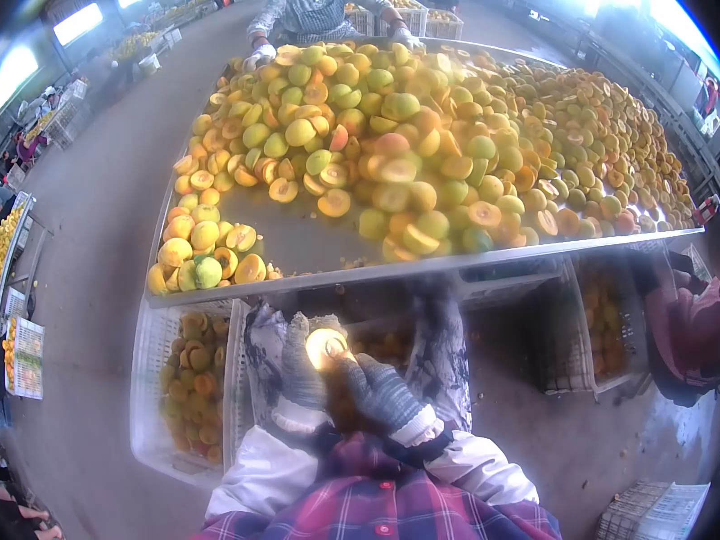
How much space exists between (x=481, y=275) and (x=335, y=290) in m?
0.473

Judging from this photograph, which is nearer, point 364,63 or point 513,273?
point 364,63

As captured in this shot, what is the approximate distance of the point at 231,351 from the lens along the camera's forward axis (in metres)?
0.581

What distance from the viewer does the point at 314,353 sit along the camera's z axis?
34.0 centimetres

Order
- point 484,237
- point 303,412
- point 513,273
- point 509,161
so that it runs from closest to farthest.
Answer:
point 303,412, point 484,237, point 509,161, point 513,273

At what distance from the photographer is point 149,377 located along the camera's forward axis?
0.581 meters

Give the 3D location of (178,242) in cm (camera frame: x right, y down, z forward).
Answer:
(-34.7, -5.6, 44.9)

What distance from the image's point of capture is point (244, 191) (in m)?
0.616

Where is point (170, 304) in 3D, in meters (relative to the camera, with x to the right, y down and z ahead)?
(-0.365, 0.063, 0.443)

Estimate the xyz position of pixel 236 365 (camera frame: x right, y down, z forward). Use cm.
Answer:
(-30.2, 23.3, 60.2)

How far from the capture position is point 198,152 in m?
0.601

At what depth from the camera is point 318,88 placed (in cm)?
52.8

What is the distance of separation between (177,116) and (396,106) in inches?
83.24

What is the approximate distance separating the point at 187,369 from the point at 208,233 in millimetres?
441

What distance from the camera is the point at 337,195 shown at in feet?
1.801

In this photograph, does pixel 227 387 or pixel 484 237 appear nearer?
pixel 484 237

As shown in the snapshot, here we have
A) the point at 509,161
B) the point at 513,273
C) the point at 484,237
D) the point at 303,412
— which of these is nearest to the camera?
the point at 303,412

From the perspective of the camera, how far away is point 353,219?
1.863ft

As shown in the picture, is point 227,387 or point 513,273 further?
point 513,273

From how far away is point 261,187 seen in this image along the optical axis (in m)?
0.609

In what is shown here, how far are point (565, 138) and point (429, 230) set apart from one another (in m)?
0.658

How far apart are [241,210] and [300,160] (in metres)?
0.181

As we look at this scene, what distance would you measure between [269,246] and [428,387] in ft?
1.366
